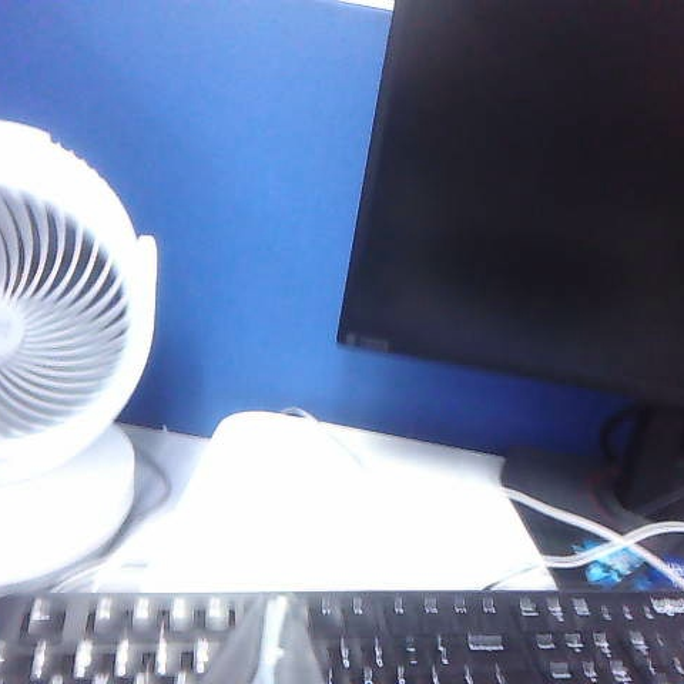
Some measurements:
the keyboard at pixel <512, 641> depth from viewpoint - 37.4 centimeters.
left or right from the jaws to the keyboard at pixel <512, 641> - Right.
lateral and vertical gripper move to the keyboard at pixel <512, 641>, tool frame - 10.8 centimeters to the right, then 25.2 centimeters down.
